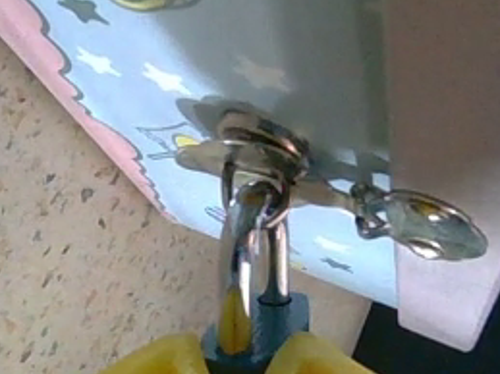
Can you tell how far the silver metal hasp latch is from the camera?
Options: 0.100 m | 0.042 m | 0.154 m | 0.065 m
0.100 m
